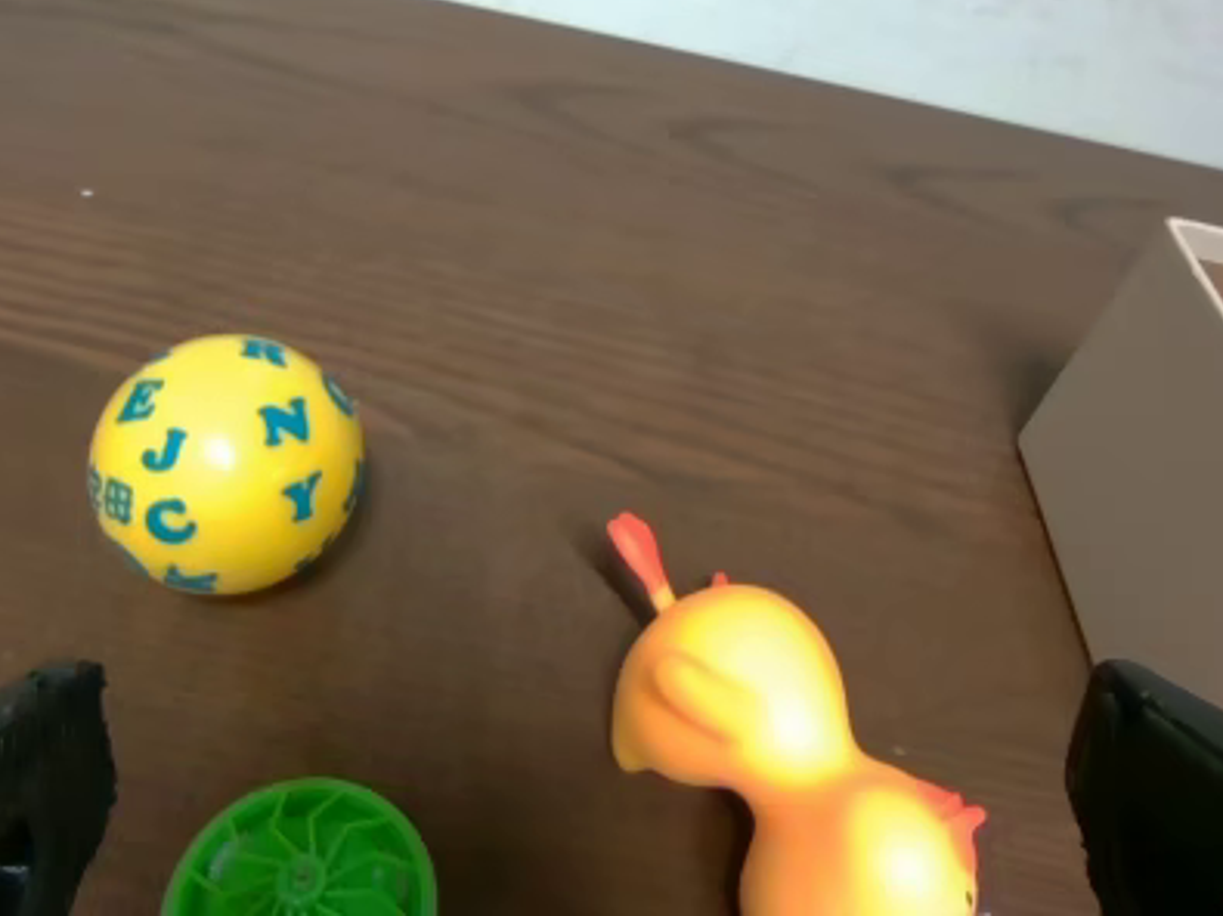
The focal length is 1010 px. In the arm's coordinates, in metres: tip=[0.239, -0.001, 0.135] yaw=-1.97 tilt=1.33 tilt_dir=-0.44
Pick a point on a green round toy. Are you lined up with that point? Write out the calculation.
Green round toy: pixel (311, 849)
Going straight down, the gripper lands: below the picture
Gap right in the picture ≈ -0.027 m
Gap up in the picture ≈ 0.039 m
Picture right, in the arm's axes = (cos(yaw), sin(yaw)) = (cos(-1.97), sin(-1.97)) = (-0.389, -0.921)
Picture up, in the arm's axes = (-sin(yaw), cos(yaw)) = (0.921, -0.389)
Move = gap right × picture right + gap up × picture up = -0.027 × (-0.389, -0.921) + 0.039 × (0.921, -0.389) = (0.046, 0.010) m
New position = tip + move = (0.239, -0.001) + (0.046, 0.010) = (0.285, 0.009) m
Distance to move = √(0.046² + 0.010²) = 0.047 m
Lined up (within 0.02 m)? 0.047 ≥ 0.02, so no
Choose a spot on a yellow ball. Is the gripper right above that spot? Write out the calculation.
Yellow ball: pixel (230, 434)
Going straight down, the gripper lands: below the picture
Gap right in the picture ≈ -0.062 m
Gap up in the picture ≈ 0.114 m
Picture right, in the arm's axes = (cos(yaw), sin(yaw)) = (cos(-1.97), sin(-1.97)) = (-0.389, -0.921)
Picture up, in the arm's axes = (-sin(yaw), cos(yaw)) = (0.921, -0.389)
Move = gap right × picture right + gap up × picture up = -0.062 × (-0.389, -0.921) + 0.114 × (0.921, -0.389) = (0.129, 0.013) m
New position = tip + move = (0.239, -0.001) + (0.129, 0.013) = (0.368, 0.012) m
Distance to move = √(0.129² + 0.013²) = 0.130 m
Lined up (within 0.02 m)? 0.130 ≥ 0.02, so no
